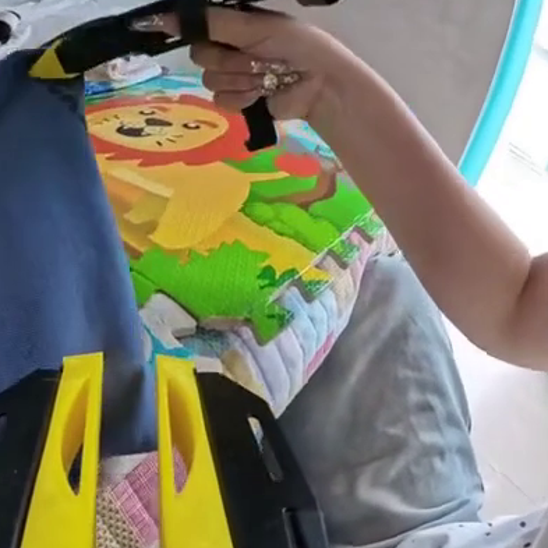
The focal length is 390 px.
The distance between the lens and pixel (108, 78) is 78 cm.
In this image, the depth of pixel (282, 236) is roughly 42 cm.
distance from pixel (294, 524) to pixel (131, 127) is roughly 66 cm
In this image, the depth of pixel (325, 435) is roughly 47 cm.
The segment joining pixel (282, 236) and pixel (108, 78) has a length of 64 cm.
Of the two, pixel (424, 116) and pixel (131, 127), the one nearest the camera is pixel (131, 127).
Pixel (14, 460) and pixel (424, 116) sit about 179 cm from each other.
Pixel (294, 524) sits 7 cm from the camera.
